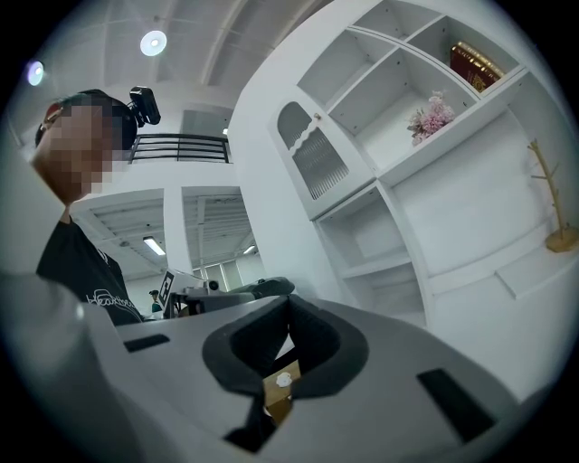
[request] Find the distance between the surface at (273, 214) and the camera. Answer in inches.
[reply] Approximately 47.7 inches.
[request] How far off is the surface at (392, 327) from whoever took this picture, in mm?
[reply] 52 millimeters or so.
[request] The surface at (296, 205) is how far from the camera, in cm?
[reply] It's about 96.8 centimeters away.
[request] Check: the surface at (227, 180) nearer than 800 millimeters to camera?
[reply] No.
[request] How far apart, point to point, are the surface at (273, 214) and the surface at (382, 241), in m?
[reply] Roughly 0.887 meters.
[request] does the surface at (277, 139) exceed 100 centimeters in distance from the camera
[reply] No.
